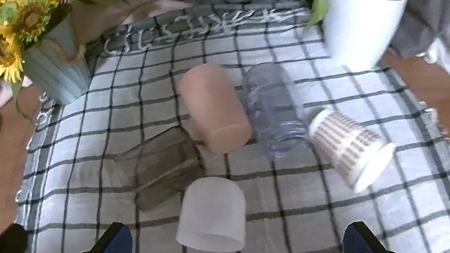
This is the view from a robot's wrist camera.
> Is the sunflower pot at (55, 63) on the right-hand or left-hand side of the pink cup at (206, 88) in this picture?
(A) right
(B) left
B
> Does the pink cup at (206, 88) measure over 3 cm across?
(A) Yes
(B) No
A
> In this image, would the white plant pot at (359, 21) be right or left of the sunflower pot at (55, 63)?
(A) right
(B) left
A
> which direction does the white cup at (211, 224) need to be dragged to reach the sunflower pot at (55, 63), right or left?
(A) right
(B) left
B
> From this view, does the white cup at (211, 224) appear narrower than 20 cm?
(A) No
(B) Yes
B
> When the sunflower pot at (55, 63) is the comparison point, does the white cup at (211, 224) sit farther from the camera or closer to it?
(A) farther
(B) closer
B
> in the photo, does the sunflower pot at (55, 63) have to go down or up to get to the white plant pot at (359, 21)?
(A) down
(B) up
B
